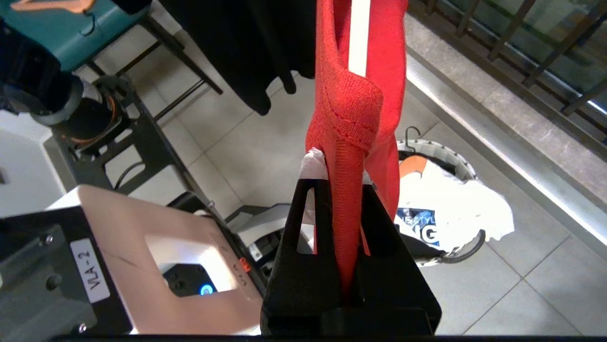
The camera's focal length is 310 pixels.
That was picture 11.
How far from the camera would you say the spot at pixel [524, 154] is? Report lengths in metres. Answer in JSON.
{"value_m": 0.949}
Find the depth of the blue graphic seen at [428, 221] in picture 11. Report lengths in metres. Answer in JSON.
{"value_m": 0.793}
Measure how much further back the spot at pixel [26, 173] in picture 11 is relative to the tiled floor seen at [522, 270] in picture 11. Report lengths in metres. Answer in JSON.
{"value_m": 0.388}
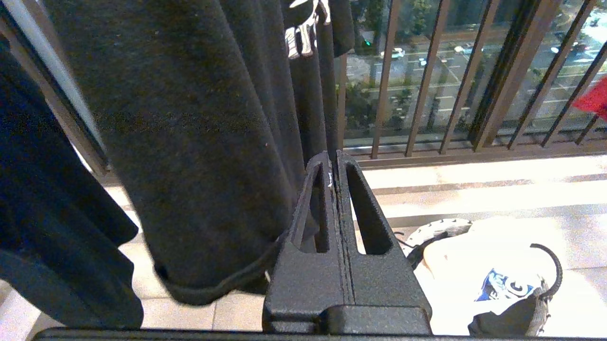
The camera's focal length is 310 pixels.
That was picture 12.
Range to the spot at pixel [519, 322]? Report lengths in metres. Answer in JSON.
{"value_m": 0.718}
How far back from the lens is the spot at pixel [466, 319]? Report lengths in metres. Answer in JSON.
{"value_m": 0.711}
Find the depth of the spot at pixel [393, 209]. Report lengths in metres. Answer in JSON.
{"value_m": 1.119}
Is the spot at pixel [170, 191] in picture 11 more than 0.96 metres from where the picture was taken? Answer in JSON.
{"value": false}
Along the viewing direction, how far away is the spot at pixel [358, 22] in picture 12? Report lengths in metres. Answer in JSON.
{"value_m": 0.851}
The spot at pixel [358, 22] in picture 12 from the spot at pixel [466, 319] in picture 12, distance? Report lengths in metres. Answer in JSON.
{"value_m": 0.809}
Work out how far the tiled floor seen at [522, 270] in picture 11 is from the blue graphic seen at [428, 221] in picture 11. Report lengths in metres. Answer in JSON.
{"value_m": 0.458}
